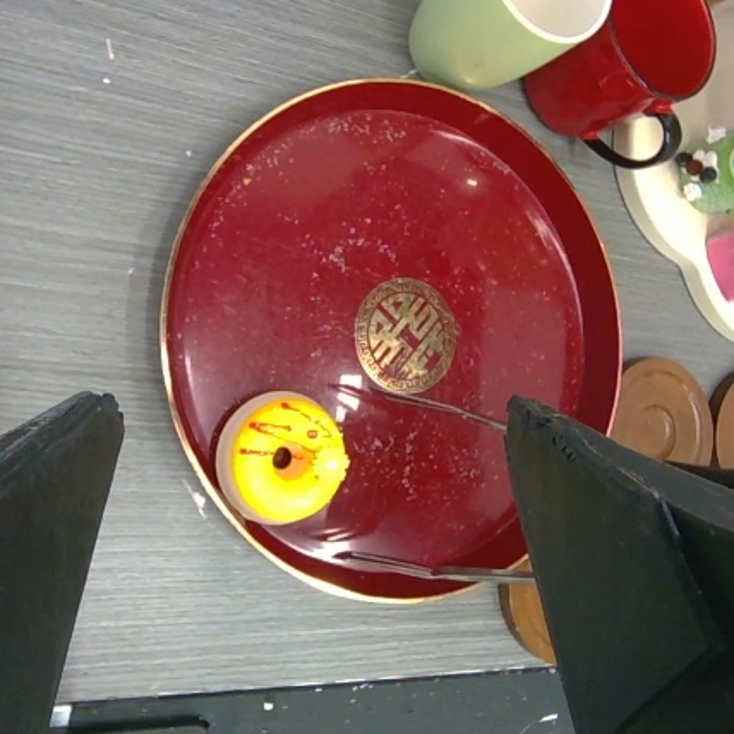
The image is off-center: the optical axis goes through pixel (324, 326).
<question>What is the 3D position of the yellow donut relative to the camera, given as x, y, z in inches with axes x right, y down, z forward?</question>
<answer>(-0.9, 2.8, 14.0)</answer>
